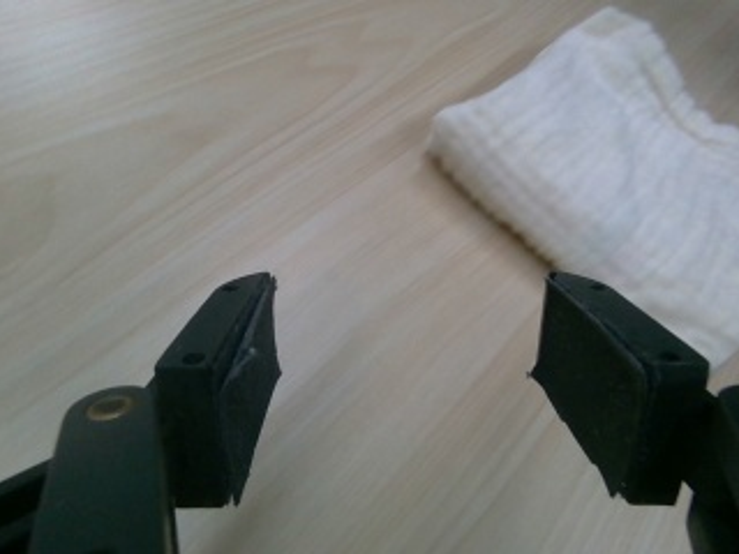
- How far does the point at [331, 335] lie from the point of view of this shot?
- about 166mm
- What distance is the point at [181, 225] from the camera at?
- about 170mm
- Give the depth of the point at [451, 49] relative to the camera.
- about 257mm
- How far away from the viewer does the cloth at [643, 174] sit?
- about 209mm
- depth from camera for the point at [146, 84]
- about 194mm
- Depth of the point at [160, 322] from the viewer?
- about 153mm
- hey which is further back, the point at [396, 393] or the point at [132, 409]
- the point at [396, 393]
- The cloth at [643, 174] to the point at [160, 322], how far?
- about 195mm
